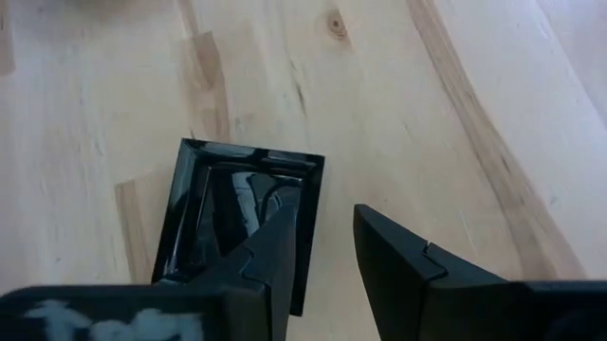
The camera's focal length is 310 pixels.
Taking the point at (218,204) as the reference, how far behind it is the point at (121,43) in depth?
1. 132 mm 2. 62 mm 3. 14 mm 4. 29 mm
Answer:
4.
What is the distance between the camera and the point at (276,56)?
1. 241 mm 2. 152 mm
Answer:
2.
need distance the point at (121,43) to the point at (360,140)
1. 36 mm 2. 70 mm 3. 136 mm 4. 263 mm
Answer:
3.
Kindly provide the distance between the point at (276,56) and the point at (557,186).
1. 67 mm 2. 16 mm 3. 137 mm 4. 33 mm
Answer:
3.
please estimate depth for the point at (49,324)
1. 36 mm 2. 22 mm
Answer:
1.
